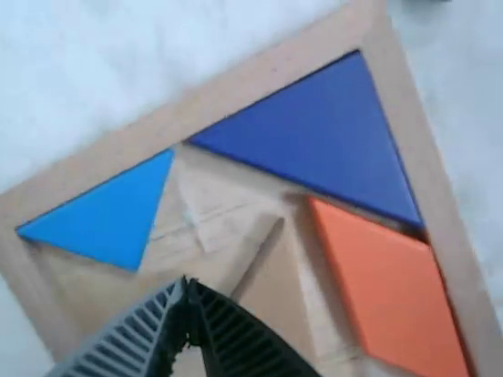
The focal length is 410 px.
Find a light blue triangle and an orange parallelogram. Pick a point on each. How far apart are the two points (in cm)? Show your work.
Light blue triangle: pixel (107, 219), depth ≈ 11.2 cm
Orange parallelogram: pixel (394, 293), depth ≈ 11.3 cm
Offset in the image plane ≈ 8.1 cm
Depth offset = 11.3 - 11.2 = 0.1 cm
Distance = √(offset in the image plane² + depth offset²) = √(8.1² + 0.1²) = 8.1 cm
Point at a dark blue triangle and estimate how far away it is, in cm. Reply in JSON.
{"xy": [313, 147], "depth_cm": 10.8}
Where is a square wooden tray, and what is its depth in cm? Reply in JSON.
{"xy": [220, 94], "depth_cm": 10.6}
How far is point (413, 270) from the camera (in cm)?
11.2
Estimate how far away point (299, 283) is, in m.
0.121
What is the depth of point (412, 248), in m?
0.111
